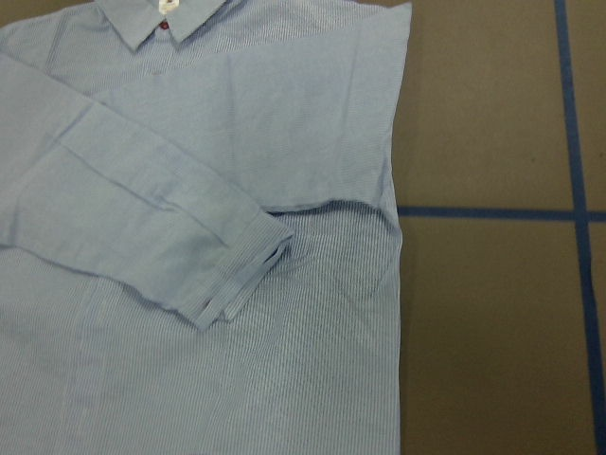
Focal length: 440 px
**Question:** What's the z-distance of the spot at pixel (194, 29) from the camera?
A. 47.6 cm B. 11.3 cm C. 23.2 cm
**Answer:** A. 47.6 cm

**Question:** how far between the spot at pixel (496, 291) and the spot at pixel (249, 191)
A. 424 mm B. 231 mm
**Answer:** B. 231 mm

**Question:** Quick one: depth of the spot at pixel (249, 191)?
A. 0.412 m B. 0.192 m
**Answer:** A. 0.412 m

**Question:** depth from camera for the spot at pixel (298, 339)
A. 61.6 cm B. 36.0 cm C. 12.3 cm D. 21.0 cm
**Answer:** B. 36.0 cm

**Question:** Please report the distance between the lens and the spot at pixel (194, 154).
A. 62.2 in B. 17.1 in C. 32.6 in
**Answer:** B. 17.1 in

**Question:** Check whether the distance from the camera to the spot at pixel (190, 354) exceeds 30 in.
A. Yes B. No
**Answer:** B. No

